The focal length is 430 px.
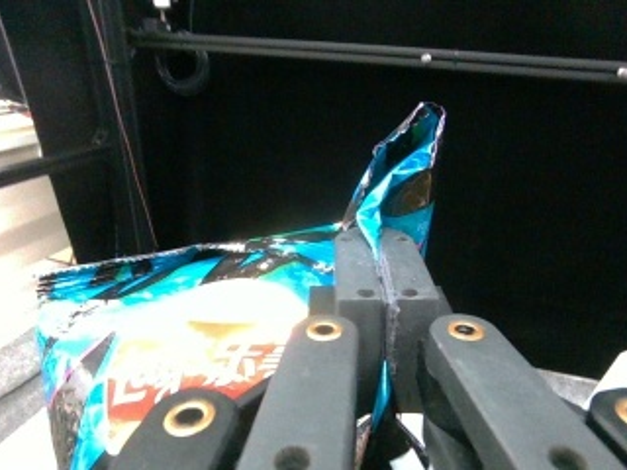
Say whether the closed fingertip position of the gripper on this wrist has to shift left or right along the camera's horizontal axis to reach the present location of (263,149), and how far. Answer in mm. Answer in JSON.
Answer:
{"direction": "left", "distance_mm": 173}

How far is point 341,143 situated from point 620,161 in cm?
74.3

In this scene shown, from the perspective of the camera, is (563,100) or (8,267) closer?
(563,100)

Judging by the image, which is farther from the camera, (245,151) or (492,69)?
(245,151)

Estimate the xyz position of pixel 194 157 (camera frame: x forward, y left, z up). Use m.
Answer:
(1.477, 0.405, 0.266)

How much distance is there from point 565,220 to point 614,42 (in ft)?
1.497

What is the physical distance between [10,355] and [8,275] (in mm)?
283

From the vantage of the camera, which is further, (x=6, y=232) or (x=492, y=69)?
(x=6, y=232)

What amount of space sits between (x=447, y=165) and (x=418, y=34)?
0.361 meters

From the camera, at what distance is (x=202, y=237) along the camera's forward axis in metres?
1.604

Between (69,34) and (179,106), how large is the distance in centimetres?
35.6

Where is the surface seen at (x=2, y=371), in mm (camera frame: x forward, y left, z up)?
(1451, 1037, -456)

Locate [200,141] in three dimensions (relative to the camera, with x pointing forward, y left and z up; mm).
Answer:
(1450, 378, 314)

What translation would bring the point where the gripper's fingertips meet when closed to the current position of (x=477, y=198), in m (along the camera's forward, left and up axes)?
(1.104, -0.462, 0.113)

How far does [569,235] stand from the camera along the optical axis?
117.2 centimetres

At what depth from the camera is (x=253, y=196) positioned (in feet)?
4.779

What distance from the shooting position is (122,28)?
3.943ft

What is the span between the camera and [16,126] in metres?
1.444

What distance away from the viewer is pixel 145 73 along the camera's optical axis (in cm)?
131.3

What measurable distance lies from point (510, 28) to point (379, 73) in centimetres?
34.1

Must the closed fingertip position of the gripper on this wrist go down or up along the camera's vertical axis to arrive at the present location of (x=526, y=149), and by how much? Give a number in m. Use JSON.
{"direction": "up", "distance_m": 0.237}

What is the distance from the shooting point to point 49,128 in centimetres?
113.9

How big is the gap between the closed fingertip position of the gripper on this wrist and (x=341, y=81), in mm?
1179

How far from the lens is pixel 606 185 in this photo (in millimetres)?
1090

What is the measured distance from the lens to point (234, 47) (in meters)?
1.208
